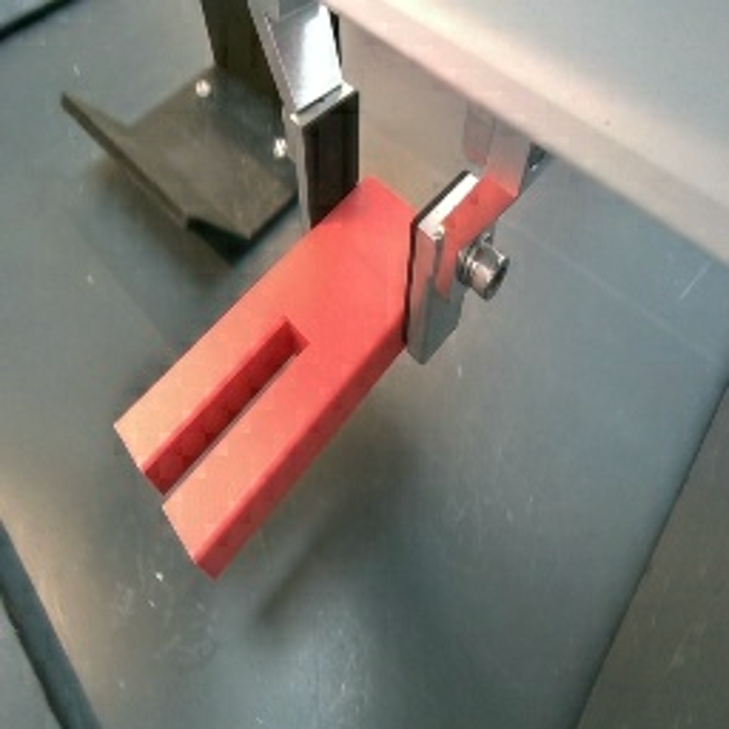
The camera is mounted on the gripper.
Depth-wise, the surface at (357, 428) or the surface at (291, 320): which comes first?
the surface at (291, 320)
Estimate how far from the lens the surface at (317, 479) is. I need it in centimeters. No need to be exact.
roughly 18 cm
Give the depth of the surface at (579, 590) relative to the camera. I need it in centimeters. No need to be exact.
roughly 16 cm
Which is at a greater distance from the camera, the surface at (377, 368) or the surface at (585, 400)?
the surface at (585, 400)
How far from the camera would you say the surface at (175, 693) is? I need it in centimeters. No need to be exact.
roughly 15 cm
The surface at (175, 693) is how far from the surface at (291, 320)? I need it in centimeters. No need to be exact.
roughly 11 cm
